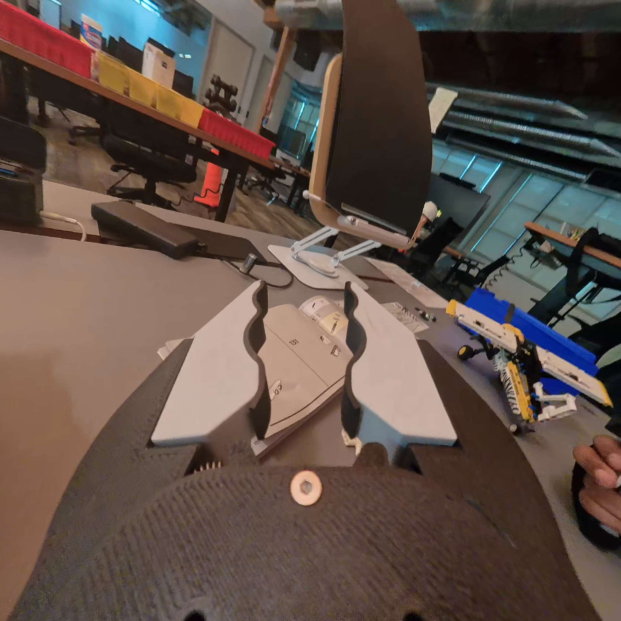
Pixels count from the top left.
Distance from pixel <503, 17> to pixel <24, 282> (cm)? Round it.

380 cm.

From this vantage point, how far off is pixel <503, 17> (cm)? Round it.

228 cm.

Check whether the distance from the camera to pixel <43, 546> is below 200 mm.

Yes.

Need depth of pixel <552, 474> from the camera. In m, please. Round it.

0.34 m.

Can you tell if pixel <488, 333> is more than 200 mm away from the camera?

Yes.

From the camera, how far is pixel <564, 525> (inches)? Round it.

11 in.

